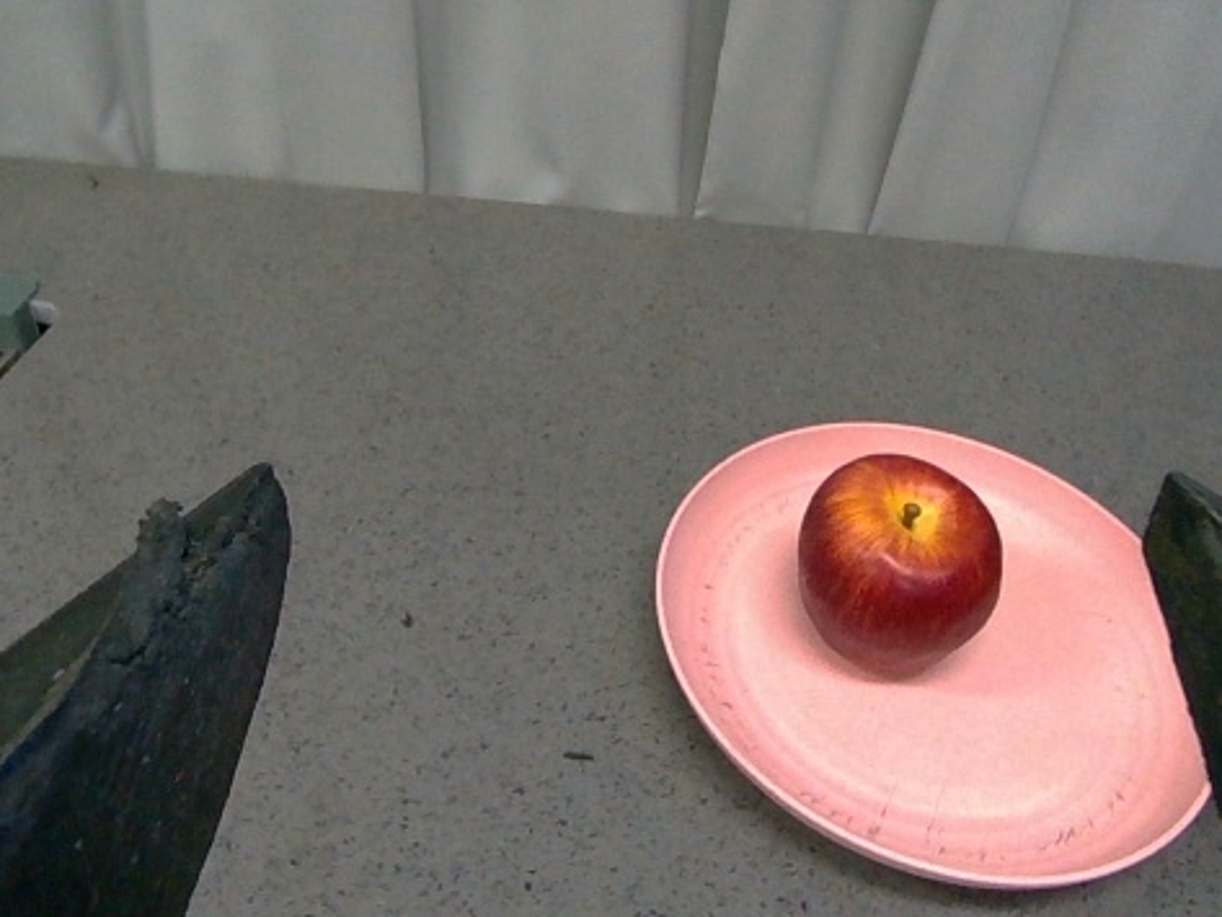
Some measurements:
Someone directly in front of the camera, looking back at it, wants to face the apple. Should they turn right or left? left
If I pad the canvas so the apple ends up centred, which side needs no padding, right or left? left
